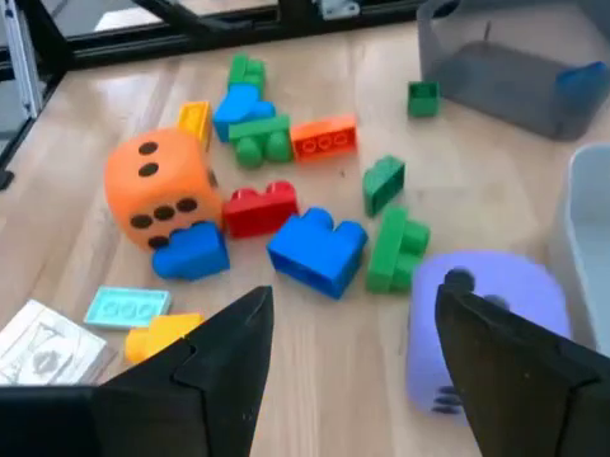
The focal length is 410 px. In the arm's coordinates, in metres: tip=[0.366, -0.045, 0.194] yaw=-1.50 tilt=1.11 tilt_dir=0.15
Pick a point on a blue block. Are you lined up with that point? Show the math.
Blue block: at (582, 78)
Going straight down, the gripper lands: below the image
Error right in the image ≈ 0.205 m
Error up in the image ≈ 0.270 m
Image right, in the arm's axes = (cos(yaw), sin(yaw)) = (cos(-1.50), sin(-1.50)) = (0.071, -0.997)
Image up, in the arm's axes = (-sin(yaw), cos(yaw)) = (0.997, 0.071)
Move = error right × image right + error up × image up = 0.205 × (0.071, -0.997) + 0.270 × (0.997, 0.071) = (0.284, -0.185) m
Target = tip + move = (0.366, -0.045) + (0.284, -0.185) = (0.650, -0.230) m
Length of the move = √(0.284² + (-0.185)²) = 0.339 m
Lined up (within 0.02 m)? 0.339 ≥ 0.02, so no
